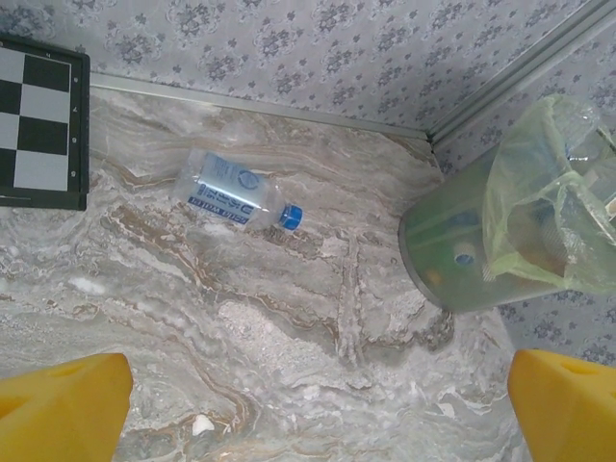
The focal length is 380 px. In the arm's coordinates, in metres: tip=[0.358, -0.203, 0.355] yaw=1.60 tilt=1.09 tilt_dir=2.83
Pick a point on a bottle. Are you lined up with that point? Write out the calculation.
Bottle: pixel (213, 183)
Going straight down, the gripper lands at: (121, 433)
Error right in the picture ≈ 0.028 m
Error up in the picture ≈ 0.252 m
Picture right, in the arm's axes = (cos(yaw), sin(yaw)) = (cos(1.60), sin(1.60)) = (-0.029, 1.000)
Picture up, in the arm's axes = (-sin(yaw), cos(yaw)) = (-1.000, -0.029)
Move = error right · picture right + error up · picture up = 0.028 · (-0.029, 1.000) + 0.252 · (-1.000, -0.029) = (-0.253, 0.021) m
Goal = tip + move = (0.358, -0.203) + (-0.253, 0.021) = (0.105, -0.182) m
Length of the move = √((-0.253)² + 0.021²) = 0.254 m
Lined up (within 0.02 m)? 0.254 ≥ 0.02, so no
